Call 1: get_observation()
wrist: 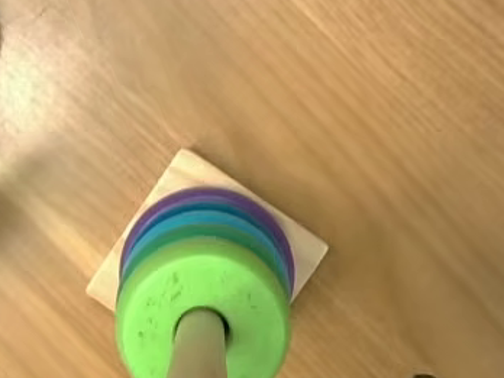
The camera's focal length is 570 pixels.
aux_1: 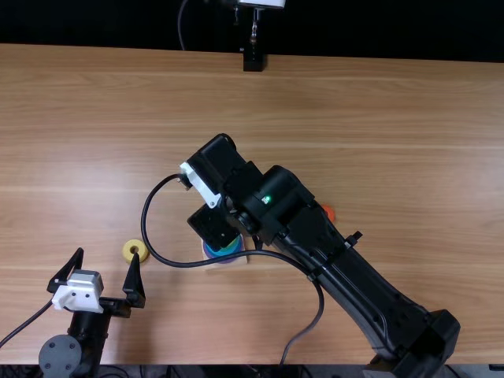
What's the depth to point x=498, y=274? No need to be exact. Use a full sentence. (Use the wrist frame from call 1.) The distance between the lens and point x=498, y=274 is 12 inches.
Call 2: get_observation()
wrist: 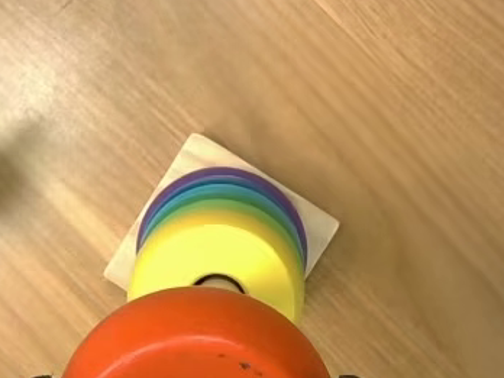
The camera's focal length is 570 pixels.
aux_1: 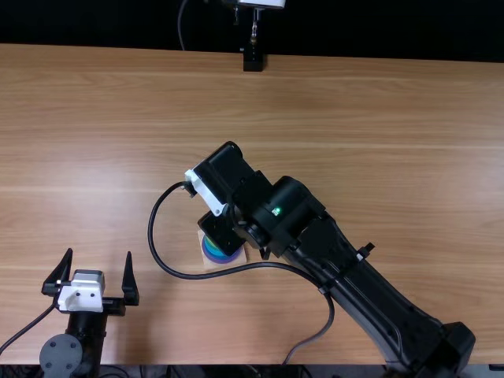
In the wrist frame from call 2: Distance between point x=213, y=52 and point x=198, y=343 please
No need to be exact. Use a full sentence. Between point x=213, y=52 and point x=198, y=343, the distance is 9 inches.
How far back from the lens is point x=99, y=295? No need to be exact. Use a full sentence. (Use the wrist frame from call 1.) Point x=99, y=295 lies at roughly 10 inches from the camera.
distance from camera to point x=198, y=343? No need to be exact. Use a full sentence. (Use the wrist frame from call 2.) Point x=198, y=343 has a depth from the camera of 3 inches.
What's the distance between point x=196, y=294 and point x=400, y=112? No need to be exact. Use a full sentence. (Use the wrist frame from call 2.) The distance of point x=196, y=294 from point x=400, y=112 is about 9 inches.
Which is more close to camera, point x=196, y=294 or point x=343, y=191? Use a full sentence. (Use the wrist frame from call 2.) Of the two, point x=196, y=294 and point x=343, y=191, the one nearest the camera is point x=196, y=294.
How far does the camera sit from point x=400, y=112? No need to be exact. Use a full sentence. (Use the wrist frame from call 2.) The picture puts point x=400, y=112 at a depth of 12 inches.
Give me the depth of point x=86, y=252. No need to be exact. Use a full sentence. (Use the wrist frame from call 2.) The z-distance from the camera to point x=86, y=252 is 11 inches.
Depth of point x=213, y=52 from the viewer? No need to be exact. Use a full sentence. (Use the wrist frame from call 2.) Point x=213, y=52 has a depth from the camera of 11 inches.
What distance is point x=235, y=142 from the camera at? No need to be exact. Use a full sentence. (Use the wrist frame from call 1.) The depth of point x=235, y=142 is 11 inches.
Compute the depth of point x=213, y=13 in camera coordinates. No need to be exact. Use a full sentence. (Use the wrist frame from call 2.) The range from the camera to point x=213, y=13 is 11 inches.
